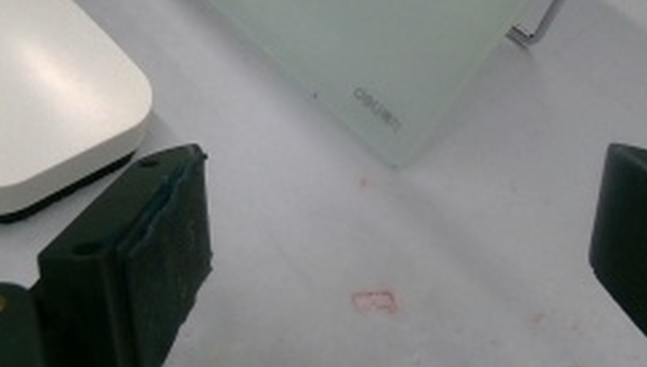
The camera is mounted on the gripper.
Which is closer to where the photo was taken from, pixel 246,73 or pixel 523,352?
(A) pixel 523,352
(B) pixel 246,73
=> (A)
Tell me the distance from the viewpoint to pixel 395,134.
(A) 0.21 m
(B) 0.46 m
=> (A)
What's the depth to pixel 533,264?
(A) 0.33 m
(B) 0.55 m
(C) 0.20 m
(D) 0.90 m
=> (C)
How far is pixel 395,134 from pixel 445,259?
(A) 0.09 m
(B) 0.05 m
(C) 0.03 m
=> (B)
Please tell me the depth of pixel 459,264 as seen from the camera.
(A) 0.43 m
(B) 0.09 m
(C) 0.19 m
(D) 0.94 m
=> (C)
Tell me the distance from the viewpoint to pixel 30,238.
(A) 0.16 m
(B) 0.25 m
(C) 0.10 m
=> (A)
